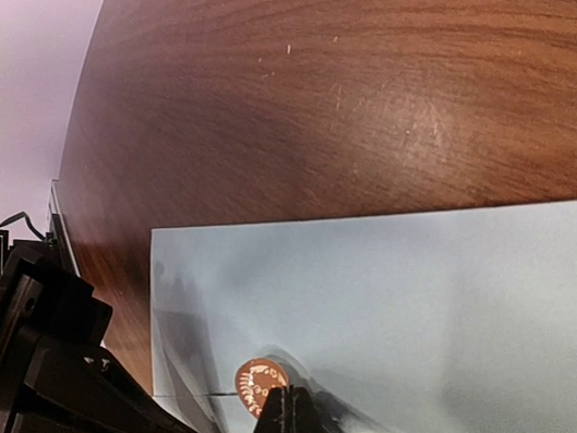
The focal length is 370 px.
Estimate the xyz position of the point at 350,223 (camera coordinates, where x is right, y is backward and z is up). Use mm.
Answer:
(16, -96, -2)

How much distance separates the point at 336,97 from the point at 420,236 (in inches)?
1.87

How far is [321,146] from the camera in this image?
0.349 feet

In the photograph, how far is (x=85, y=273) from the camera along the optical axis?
12.29 inches

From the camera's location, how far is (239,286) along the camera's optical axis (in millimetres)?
128

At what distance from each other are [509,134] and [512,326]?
4.0 centimetres

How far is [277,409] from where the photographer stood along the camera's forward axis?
0.079 metres

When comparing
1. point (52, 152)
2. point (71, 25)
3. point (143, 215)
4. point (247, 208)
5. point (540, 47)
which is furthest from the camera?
point (52, 152)

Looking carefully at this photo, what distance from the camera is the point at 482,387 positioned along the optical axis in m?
0.066

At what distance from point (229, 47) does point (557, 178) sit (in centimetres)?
13.7

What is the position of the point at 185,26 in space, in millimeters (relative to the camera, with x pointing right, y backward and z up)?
(-59, -187, 109)

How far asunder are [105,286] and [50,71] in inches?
15.72

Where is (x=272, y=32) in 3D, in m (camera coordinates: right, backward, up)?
(-0.006, -0.128, 0.069)

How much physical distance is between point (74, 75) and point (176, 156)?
44.2 cm

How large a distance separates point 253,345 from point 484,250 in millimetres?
82

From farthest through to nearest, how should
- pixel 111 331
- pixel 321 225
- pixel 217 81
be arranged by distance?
pixel 111 331 > pixel 217 81 > pixel 321 225

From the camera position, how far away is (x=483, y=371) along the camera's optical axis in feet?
0.218

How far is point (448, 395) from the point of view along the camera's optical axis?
71mm

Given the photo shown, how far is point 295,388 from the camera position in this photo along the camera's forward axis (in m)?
0.089

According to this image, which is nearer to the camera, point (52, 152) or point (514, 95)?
point (514, 95)

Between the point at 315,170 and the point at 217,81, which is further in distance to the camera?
the point at 217,81

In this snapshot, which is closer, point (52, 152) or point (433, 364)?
point (433, 364)

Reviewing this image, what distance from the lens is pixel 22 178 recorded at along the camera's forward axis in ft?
1.663
